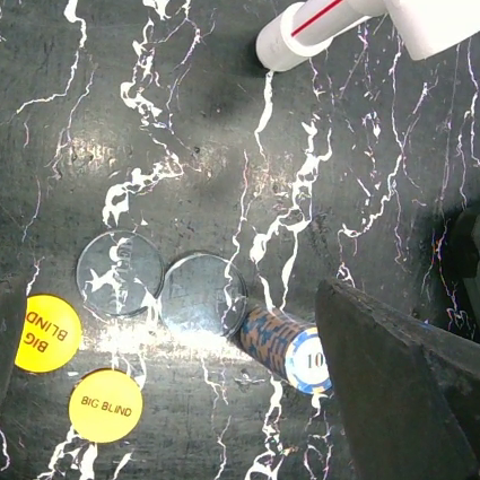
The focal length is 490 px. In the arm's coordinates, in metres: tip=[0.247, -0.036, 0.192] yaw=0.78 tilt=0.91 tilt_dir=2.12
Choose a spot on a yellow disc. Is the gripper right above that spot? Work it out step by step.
Yellow disc: at (106, 395)
Going straight down, the gripper lands at: (98, 252)
Error right in the picture ≈ 0.005 m
Error up in the picture ≈ -0.094 m
Picture right, in the arm's axes = (cos(yaw), sin(yaw)) = (cos(0.78), sin(0.78)) = (0.711, 0.703)
Picture up, in the arm's axes = (-sin(yaw), cos(yaw)) = (-0.703, 0.711)
Move = error right × picture right + error up × picture up = 0.005 × (0.711, 0.703) + (-0.094) × (-0.703, 0.711) = (0.070, -0.063) m
Goal = tip + move = (0.247, -0.036) + (0.070, -0.063) = (0.317, -0.099) m
Distance to move = √(0.070² + (-0.063)²) = 0.094 m
Lined up (within 0.02 m)? 0.094 ≥ 0.02, so no
